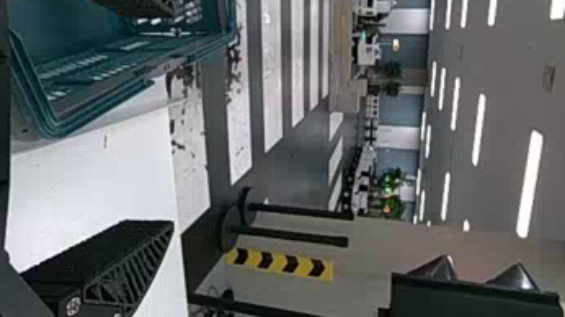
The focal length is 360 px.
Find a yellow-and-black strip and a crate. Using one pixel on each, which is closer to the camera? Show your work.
Yellow-and-black strip: pixel (266, 262), depth: about 254.5 cm
Crate: pixel (92, 53), depth: about 40.6 cm
Comparison: 40.6 < 254.5
Answer: crate
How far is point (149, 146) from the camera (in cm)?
54.8
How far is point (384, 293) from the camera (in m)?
2.391
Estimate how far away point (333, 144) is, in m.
7.572
